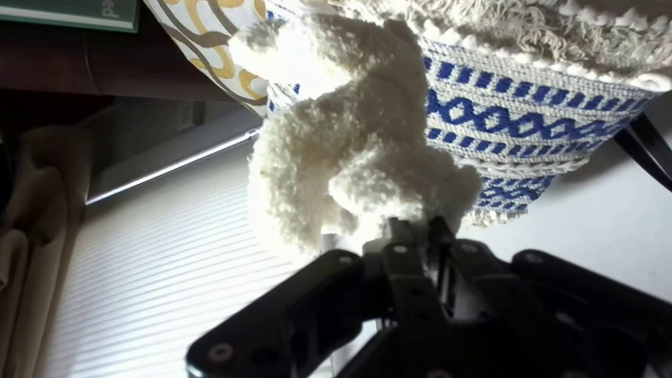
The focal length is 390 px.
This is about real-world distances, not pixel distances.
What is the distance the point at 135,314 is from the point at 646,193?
1.254m

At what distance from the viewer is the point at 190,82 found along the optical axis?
0.739 metres

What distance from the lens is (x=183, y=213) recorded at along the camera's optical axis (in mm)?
1176

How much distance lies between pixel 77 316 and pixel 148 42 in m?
0.938

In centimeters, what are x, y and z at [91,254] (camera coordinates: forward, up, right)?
(127.3, -21.3, -81.9)

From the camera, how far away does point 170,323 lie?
1.026 metres

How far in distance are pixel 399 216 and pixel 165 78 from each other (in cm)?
70.2

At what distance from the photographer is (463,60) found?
1.221ft

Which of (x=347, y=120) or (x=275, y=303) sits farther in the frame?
(x=347, y=120)

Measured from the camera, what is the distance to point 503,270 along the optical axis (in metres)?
0.114

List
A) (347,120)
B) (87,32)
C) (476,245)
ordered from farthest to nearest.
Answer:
(87,32)
(347,120)
(476,245)

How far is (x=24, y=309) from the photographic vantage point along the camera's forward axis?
1157 millimetres

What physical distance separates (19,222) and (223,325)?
1.482 metres

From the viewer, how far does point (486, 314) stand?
0.319 feet

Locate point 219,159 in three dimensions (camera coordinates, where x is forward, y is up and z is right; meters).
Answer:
(1.216, 0.098, -0.377)

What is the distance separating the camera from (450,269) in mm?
128

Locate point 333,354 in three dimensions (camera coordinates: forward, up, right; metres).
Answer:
(0.115, -0.049, -0.002)

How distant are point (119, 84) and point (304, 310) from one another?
75.7 cm

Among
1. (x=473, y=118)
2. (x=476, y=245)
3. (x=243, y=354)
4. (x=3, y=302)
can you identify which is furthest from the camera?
(x=3, y=302)

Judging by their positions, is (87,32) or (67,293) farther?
(67,293)

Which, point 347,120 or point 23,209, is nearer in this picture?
point 347,120

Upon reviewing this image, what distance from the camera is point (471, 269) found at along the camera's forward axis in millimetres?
116
